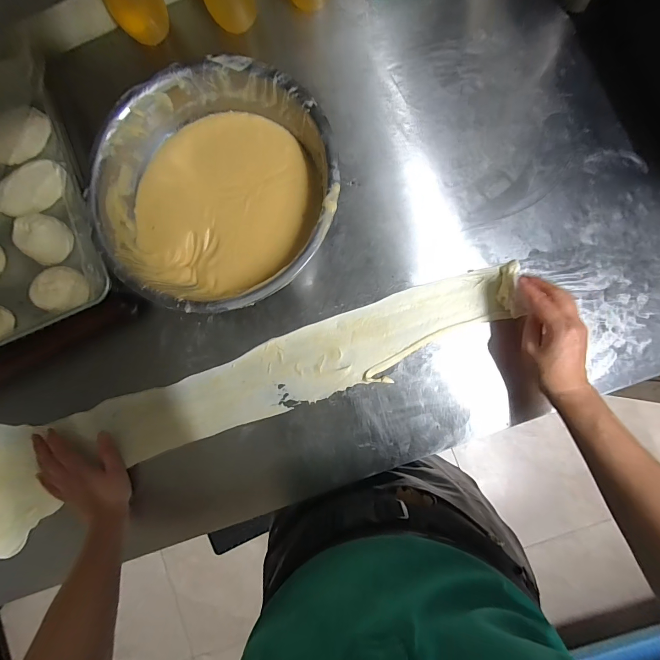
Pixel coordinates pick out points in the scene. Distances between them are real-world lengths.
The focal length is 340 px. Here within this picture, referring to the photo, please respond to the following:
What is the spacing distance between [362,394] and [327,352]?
0.255 ft

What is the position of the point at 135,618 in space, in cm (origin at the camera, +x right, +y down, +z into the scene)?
(-82.3, 122.1, 143.0)

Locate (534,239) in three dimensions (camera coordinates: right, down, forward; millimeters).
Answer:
(286, -127, 471)

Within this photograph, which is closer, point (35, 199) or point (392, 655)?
point (392, 655)

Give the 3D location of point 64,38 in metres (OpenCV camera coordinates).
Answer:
(-0.402, -0.441, 0.511)

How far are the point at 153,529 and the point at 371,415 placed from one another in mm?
383

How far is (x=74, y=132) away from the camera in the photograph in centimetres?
55.8

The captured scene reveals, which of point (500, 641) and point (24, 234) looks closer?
point (500, 641)

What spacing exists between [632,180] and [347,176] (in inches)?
15.42

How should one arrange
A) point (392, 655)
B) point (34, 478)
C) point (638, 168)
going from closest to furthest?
point (392, 655) → point (638, 168) → point (34, 478)

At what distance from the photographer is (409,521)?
362 mm

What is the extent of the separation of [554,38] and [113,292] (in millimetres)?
751

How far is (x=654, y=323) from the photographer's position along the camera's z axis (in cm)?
45.0

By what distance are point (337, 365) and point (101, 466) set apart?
1.195ft

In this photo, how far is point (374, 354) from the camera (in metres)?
0.47

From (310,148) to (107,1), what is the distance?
0.38m

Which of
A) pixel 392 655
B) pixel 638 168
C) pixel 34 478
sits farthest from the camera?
pixel 34 478

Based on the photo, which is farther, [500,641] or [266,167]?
[266,167]

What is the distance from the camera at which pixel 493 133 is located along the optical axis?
0.49 m

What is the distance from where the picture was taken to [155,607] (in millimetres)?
1501

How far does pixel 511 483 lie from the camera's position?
127.5 centimetres

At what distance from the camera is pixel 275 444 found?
513 mm

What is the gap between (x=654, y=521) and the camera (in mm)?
303
